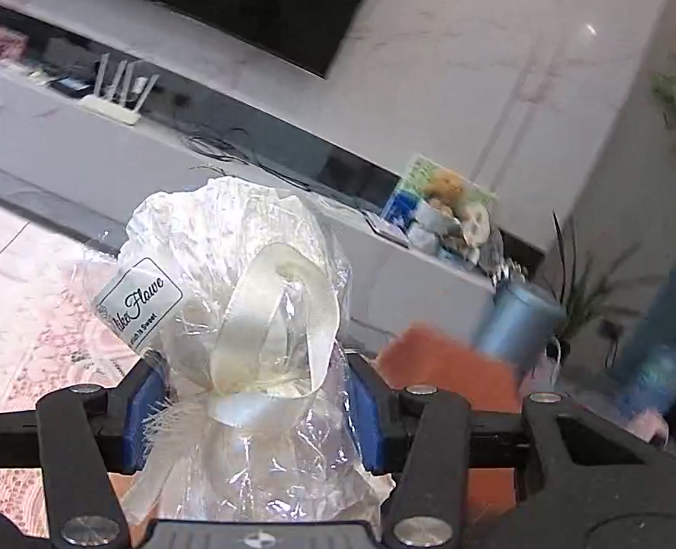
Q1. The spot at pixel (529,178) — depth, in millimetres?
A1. About 2106 millimetres.

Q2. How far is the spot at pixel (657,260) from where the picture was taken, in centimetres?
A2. About 238.4 centimetres.

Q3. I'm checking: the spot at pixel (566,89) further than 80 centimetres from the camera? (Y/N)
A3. Y.

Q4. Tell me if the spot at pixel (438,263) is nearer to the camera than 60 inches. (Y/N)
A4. N.

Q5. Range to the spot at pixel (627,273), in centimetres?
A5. About 237.8 centimetres.

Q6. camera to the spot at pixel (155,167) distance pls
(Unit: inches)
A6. About 63.8 inches.

